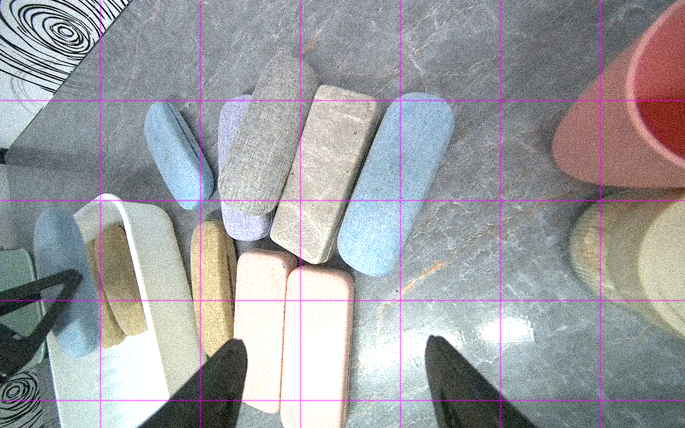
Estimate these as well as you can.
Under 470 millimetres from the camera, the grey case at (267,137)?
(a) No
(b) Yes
b
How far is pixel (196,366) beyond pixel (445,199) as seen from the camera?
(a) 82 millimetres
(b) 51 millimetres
a
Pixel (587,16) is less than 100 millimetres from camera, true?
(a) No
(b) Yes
a
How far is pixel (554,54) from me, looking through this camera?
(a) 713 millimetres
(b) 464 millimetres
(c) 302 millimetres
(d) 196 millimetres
d
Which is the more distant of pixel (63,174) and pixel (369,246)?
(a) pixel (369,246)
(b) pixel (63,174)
b
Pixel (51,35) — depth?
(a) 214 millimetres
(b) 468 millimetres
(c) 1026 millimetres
b
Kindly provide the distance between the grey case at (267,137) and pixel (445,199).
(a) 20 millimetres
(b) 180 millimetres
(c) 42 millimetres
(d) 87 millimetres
b
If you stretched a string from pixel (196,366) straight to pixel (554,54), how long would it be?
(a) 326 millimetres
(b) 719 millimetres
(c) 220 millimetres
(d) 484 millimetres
d
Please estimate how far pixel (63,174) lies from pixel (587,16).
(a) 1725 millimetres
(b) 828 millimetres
b
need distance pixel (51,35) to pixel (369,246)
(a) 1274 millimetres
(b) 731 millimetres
b
